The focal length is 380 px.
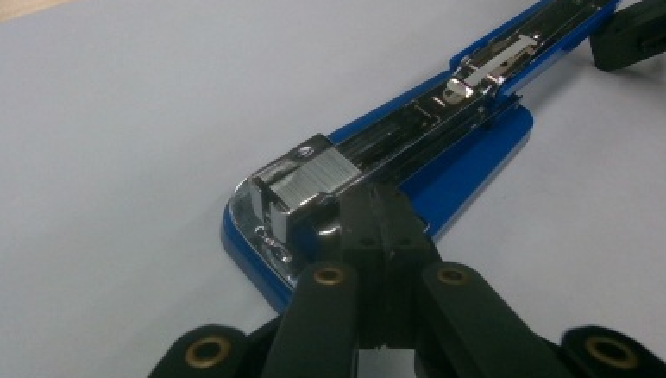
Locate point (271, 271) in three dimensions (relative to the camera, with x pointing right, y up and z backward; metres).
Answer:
(-0.018, -0.024, -0.109)

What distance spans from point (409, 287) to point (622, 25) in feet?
0.66

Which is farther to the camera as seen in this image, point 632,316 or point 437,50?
point 437,50

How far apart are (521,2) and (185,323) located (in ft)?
0.88

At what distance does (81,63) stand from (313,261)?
16.3cm

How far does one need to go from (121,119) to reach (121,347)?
9.6 centimetres

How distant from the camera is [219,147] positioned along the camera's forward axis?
0.15 m

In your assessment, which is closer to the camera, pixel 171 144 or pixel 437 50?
pixel 171 144

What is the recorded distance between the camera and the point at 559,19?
0.16 metres

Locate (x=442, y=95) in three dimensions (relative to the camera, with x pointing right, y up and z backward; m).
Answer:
(0.039, 0.033, -0.133)

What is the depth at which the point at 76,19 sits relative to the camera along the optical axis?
7.79 inches

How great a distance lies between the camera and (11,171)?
138 mm

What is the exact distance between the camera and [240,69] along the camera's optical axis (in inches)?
7.21

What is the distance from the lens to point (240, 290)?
4.61 inches

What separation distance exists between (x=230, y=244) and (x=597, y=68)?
215 millimetres

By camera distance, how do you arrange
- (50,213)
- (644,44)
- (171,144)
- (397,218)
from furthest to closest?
(644,44)
(171,144)
(50,213)
(397,218)

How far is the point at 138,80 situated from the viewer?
17.3 cm

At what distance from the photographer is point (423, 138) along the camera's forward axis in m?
0.12

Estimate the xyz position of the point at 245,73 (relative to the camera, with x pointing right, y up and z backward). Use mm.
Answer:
(-42, 56, -182)

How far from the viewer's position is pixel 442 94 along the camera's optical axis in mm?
134

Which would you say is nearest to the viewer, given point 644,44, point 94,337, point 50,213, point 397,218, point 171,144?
point 397,218

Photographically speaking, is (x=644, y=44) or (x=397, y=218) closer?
(x=397, y=218)

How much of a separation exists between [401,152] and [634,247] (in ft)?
0.32
